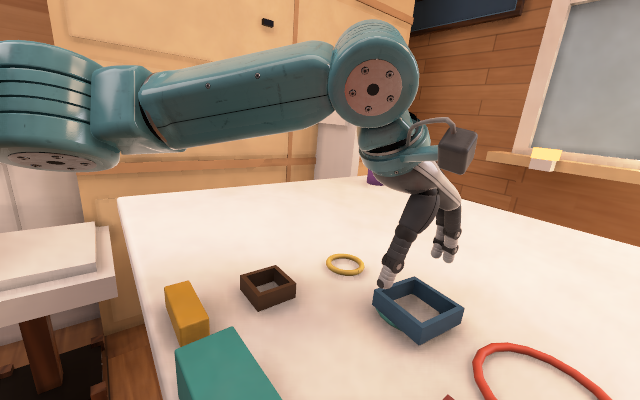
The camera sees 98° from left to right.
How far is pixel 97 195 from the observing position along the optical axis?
42.37 inches

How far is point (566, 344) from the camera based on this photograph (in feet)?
1.067

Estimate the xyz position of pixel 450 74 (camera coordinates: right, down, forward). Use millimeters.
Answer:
(1060, -1020, 2277)

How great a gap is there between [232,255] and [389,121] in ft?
1.151

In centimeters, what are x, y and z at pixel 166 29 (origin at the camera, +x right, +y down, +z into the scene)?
(-58.2, -64.6, 106.3)

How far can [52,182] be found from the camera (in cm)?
109.9

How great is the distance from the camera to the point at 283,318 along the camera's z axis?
33.0cm

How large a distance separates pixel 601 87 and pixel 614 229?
0.816 meters

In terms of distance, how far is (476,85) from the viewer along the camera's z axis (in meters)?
2.133

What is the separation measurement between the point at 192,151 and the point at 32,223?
65.5cm

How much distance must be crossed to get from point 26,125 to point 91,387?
1162 mm

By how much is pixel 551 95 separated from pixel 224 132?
2.192 meters

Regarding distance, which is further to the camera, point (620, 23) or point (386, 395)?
point (620, 23)

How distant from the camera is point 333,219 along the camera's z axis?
66.6 centimetres

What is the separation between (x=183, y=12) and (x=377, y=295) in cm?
126.7

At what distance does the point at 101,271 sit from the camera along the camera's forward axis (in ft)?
2.682

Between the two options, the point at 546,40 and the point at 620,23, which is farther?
the point at 546,40

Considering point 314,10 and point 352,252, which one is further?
point 314,10

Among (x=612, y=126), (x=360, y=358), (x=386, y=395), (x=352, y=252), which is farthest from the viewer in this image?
(x=612, y=126)

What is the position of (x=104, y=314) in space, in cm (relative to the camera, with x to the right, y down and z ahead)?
(-92.5, 49.1, 120.3)

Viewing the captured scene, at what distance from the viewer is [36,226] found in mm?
1106

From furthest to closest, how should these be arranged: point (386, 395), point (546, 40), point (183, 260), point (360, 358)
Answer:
point (546, 40), point (183, 260), point (360, 358), point (386, 395)

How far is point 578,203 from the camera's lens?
1749 mm
